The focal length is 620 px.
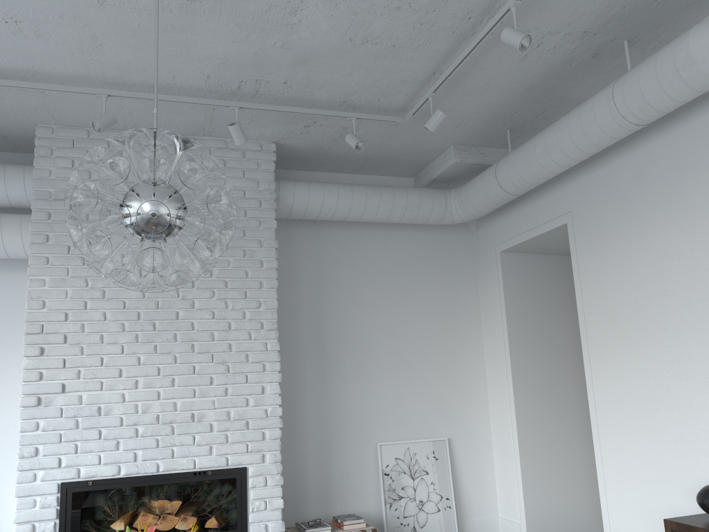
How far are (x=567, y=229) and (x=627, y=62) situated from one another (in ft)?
4.80

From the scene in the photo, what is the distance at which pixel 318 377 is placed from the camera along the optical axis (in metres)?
5.09

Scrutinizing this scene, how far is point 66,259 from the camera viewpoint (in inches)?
163

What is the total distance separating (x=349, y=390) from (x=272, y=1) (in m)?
3.16

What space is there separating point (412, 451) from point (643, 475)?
1913mm

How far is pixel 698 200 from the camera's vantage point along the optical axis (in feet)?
11.2

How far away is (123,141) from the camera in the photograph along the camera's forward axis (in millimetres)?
2001

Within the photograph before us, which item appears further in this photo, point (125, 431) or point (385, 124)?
point (385, 124)

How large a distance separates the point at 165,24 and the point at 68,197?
65.2 inches

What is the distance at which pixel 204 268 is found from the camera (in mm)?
2081

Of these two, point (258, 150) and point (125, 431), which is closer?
point (125, 431)

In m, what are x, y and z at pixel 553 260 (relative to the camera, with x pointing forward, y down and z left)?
(5.55, -0.05, -1.79)

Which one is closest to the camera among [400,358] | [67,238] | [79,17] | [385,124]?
[79,17]

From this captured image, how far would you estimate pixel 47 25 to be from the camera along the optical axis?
3.16m

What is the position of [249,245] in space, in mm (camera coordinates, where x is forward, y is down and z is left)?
(4531, -153, 766)

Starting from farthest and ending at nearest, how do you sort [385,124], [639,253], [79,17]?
[385,124] > [639,253] > [79,17]

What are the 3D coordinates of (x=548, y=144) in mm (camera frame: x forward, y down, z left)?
(4008, -786, -1256)

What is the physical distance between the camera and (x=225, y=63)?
361cm

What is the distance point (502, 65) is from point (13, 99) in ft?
10.1

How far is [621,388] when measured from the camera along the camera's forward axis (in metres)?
3.96

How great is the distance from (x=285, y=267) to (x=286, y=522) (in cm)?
202

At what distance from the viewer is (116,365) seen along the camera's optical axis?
13.4 feet

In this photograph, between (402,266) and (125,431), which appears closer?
(125,431)
